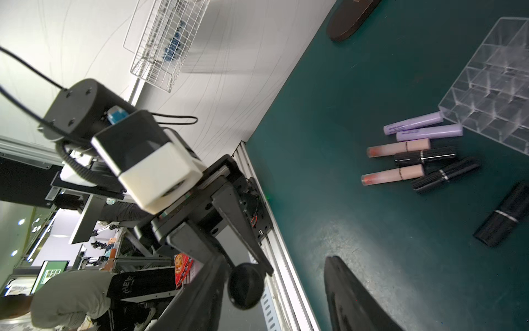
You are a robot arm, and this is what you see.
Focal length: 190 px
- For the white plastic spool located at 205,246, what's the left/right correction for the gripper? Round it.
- Not visible.
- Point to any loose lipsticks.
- 423,156
